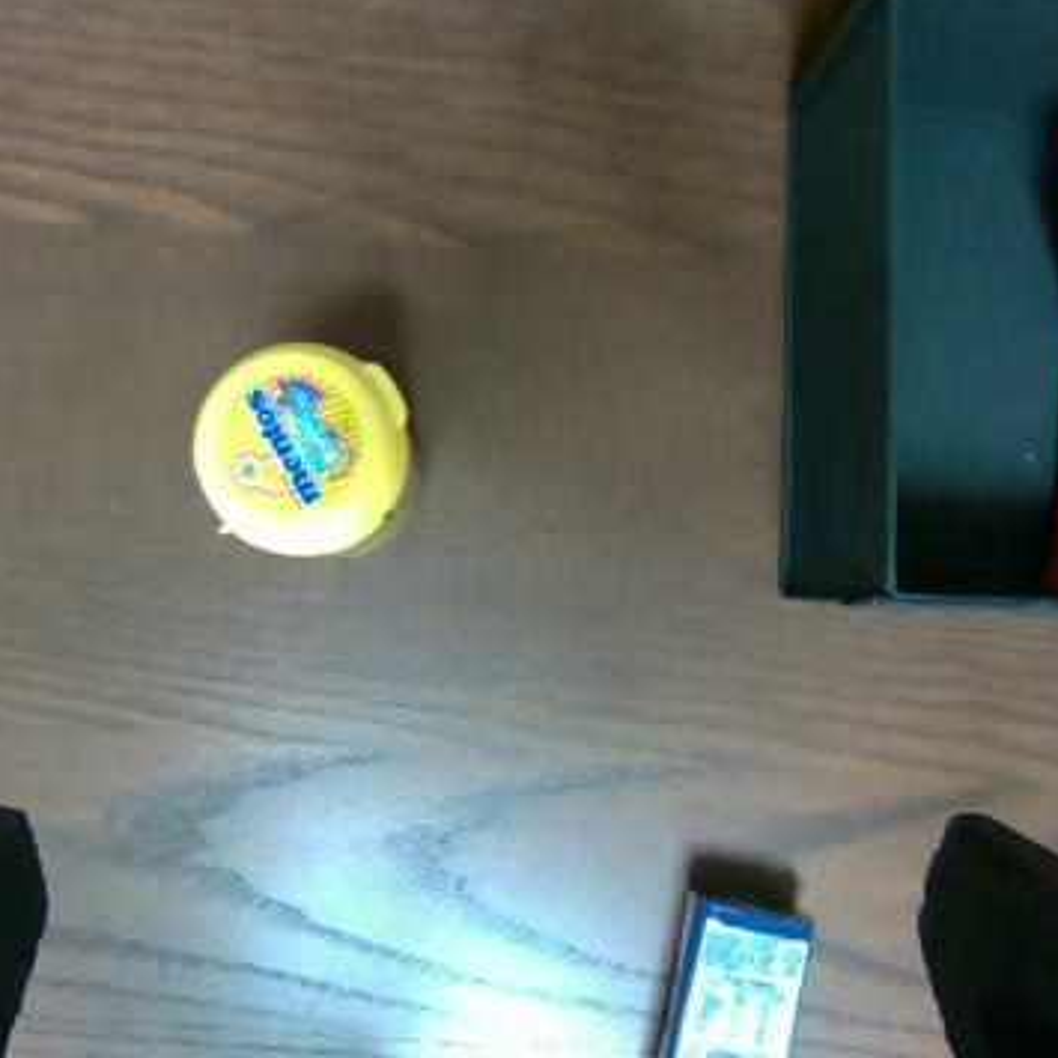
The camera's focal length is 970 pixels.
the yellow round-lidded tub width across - 0.056 m
